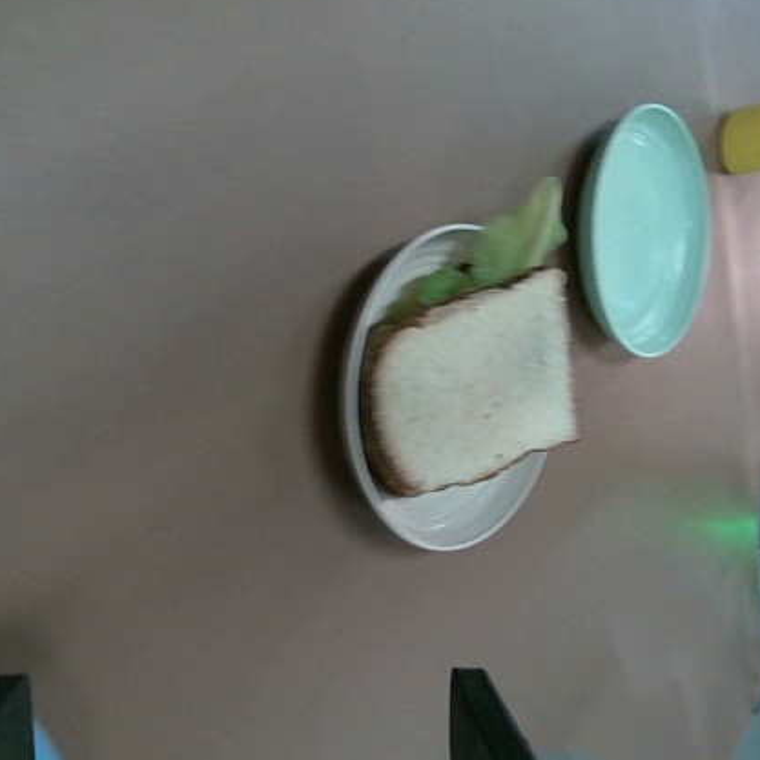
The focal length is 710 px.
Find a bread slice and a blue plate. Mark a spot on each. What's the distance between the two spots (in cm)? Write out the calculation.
Bread slice: pixel (469, 381), depth ≈ 39.0 cm
Blue plate: pixel (642, 245), depth ≈ 59.4 cm
Offset in the image plane ≈ 23.6 cm
Depth offset = 59.4 - 39.0 = 20.4 cm
Total distance = √(offset in the image plane² + depth offset²) = √(23.6² + 20.4²) = 31.2 cm
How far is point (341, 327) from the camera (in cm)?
40.0
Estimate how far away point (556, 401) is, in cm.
41.8
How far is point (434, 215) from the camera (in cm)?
43.8
